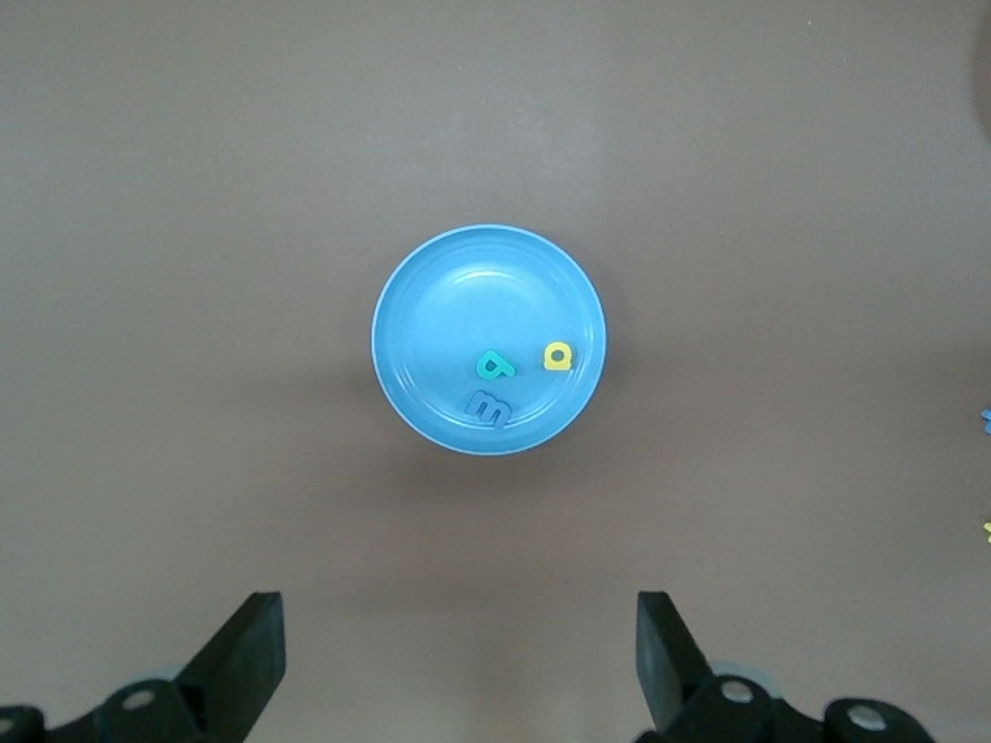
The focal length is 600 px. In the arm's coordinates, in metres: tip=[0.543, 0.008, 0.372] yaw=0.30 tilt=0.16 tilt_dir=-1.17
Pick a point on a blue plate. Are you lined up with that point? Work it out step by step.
Blue plate: pixel (490, 321)
Going straight down, the gripper lands at: (480, 343)
Gap right in the image ≈ 0.009 m
Gap up in the image ≈ 0.019 m
Image right, in the arm's axes = (cos(yaw), sin(yaw)) = (cos(0.30), sin(0.30)) = (0.955, 0.296)
Image up, in the arm's axes = (-sin(yaw), cos(yaw)) = (-0.296, 0.955)
Move = gap right × image right + gap up × image up = 0.009 × (0.955, 0.296) + 0.019 × (-0.296, 0.955) = (0.003, 0.021) m
Target = tip + move = (0.543, 0.008) + (0.003, 0.021) = (0.546, 0.029) m
Length of the move = √(0.003² + 0.021²) = 0.021 m
Lined up (within 0.02 m)? 0.021 ≥ 0.02, so no
